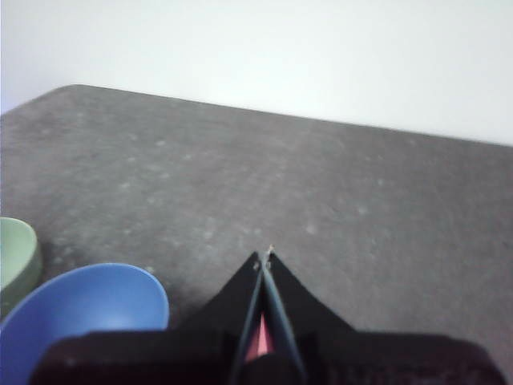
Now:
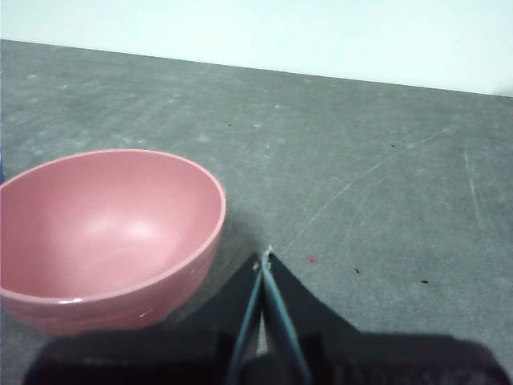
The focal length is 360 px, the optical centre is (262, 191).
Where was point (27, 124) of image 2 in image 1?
[164, 207]
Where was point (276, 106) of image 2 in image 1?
[380, 181]
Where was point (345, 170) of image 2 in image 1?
[455, 281]
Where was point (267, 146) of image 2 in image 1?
[372, 241]
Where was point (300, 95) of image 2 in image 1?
[405, 165]
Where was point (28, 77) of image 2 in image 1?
[157, 144]
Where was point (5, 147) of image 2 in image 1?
[150, 236]
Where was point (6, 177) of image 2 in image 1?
[155, 276]
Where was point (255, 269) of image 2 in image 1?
on the gripper
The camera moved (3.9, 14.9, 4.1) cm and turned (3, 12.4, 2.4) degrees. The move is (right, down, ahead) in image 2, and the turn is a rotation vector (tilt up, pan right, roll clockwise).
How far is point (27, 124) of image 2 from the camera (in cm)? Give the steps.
Match in image 1: (164, 207)
Lens distortion: small
With the camera's turn undone = (164, 207) rotated by (-3, -12.4, -2.4) degrees = (74, 235)
Shift in y = 235 - 124 = 111 px
Pixels from centre = 235 - 191 = 44 px
Depth = (focal length * move down - pixels from centre * move ahead) / shift = (360 * 14.9 - 44 * 4.1) / 111 = (5364 - 180.4) / 111 = 5183.6 / 111 = 46.7 cm
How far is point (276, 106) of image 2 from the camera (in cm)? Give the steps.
Match in image 1: (380, 181)
Lens distortion: small
With the camera's turn undone = (380, 181) rotated by (-3, -12.4, -2.4) degrees = (298, 197)
Shift in y = 197 - 106 = 91 px
Pixels from centre = 197 - 191 = 6 px
Depth = (focal length * move down - pixels from centre * move ahead) / shift = (360 * 14.9 - 6 * 4.1) / 91 = (5364 - 24.6) / 91 = 5339.4 / 91 = 58.7 cm
